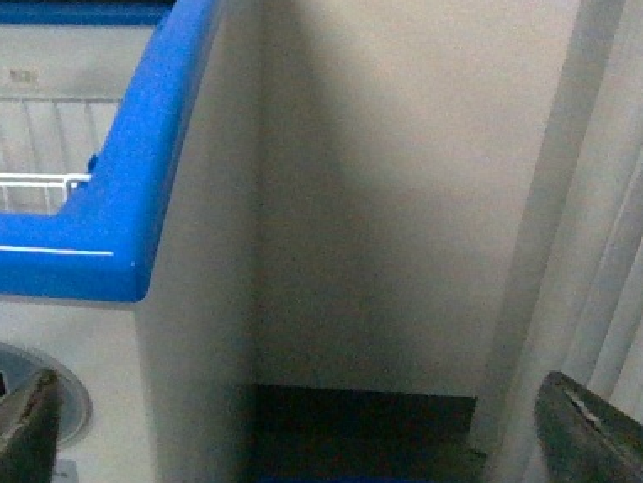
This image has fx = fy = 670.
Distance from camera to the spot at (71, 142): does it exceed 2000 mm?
nope

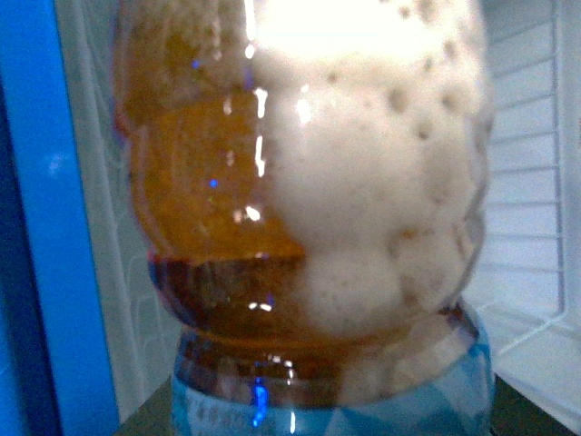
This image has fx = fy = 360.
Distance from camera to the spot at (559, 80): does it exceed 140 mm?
yep

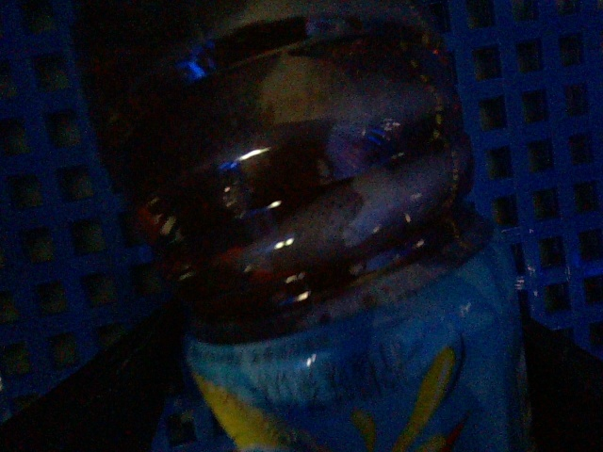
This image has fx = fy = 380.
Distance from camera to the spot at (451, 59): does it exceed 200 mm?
nope

